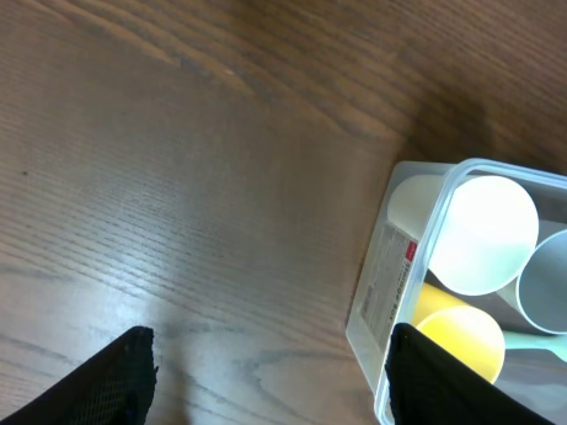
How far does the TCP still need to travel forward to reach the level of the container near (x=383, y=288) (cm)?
16.1cm.

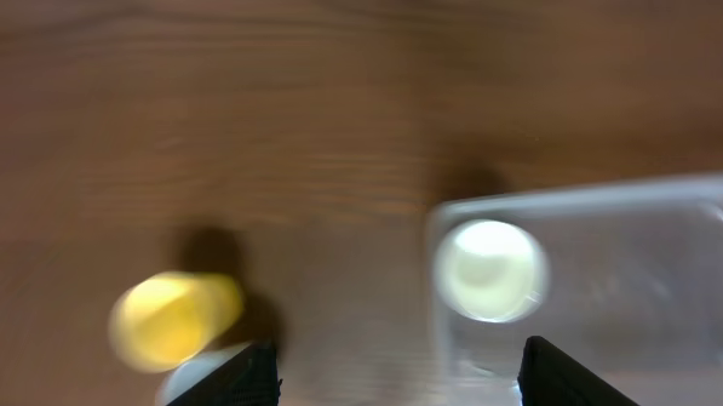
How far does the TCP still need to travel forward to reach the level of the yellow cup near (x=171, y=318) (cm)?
21.2cm.

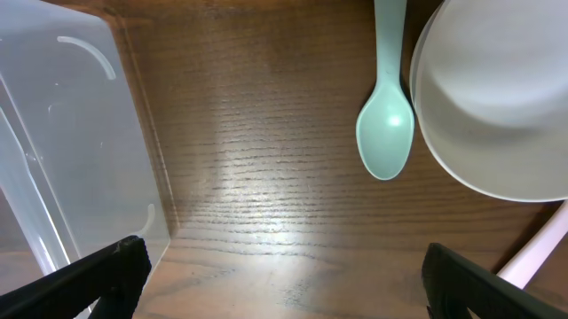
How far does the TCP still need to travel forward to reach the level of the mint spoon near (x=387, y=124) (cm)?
8.9cm.

